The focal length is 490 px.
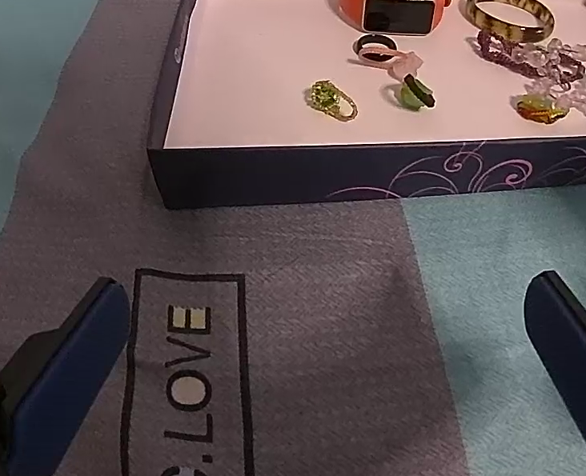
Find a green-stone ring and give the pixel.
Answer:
(413,95)

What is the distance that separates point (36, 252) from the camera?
0.177 metres

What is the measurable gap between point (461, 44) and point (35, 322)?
259 mm

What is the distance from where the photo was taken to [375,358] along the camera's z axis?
0.157 metres

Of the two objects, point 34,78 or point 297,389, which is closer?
point 297,389

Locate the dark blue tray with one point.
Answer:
(441,173)

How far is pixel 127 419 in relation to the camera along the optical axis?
5.55 inches

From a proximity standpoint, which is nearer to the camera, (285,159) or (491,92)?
(285,159)

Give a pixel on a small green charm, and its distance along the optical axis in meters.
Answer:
(329, 100), 0.223 meters

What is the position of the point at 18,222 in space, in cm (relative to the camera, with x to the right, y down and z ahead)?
(-11.5, -0.1, 18.5)

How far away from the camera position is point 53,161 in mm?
205

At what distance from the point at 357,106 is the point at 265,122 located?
0.148ft

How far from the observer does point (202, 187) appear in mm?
182

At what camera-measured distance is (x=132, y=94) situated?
234 millimetres

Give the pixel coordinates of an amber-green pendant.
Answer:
(538, 108)

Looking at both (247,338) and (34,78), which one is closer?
(247,338)

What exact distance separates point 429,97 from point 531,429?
0.150 meters

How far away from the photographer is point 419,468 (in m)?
0.134

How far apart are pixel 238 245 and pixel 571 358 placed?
0.125 m

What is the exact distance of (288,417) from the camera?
0.145m

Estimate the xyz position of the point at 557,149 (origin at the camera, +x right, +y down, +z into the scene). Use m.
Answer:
(0.106, -0.032, 0.175)
